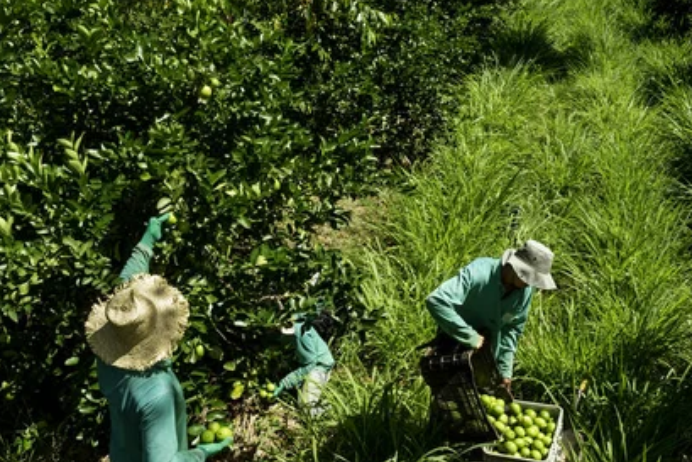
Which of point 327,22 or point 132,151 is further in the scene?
point 327,22

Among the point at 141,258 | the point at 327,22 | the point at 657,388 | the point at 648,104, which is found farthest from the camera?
the point at 648,104

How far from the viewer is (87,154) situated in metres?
3.12

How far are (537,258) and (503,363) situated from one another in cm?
68

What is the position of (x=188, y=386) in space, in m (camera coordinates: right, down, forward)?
(-0.71, 0.70, 3.08)

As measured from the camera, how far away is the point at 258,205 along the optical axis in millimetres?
3387

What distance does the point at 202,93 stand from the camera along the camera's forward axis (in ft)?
10.7

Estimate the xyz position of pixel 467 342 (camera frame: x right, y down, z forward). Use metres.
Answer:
(0.53, 0.48, 2.92)

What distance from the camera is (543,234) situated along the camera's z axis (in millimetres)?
4988

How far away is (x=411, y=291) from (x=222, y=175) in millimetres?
1864

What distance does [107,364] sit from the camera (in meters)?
2.37

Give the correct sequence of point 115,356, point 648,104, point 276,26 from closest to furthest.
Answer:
point 115,356
point 276,26
point 648,104

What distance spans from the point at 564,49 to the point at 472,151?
15.2ft

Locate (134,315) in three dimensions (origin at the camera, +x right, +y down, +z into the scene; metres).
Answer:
(-0.70, 0.28, 2.28)

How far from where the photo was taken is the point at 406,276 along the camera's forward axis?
184 inches

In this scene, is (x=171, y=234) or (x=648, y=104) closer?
(x=171, y=234)

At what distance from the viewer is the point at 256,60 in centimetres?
351

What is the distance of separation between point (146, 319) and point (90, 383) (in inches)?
35.7

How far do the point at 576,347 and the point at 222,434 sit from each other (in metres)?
1.97

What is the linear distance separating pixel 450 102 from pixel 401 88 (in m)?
0.86

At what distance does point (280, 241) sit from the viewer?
11.6 ft

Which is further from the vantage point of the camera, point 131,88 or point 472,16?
point 472,16

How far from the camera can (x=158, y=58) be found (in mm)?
3196
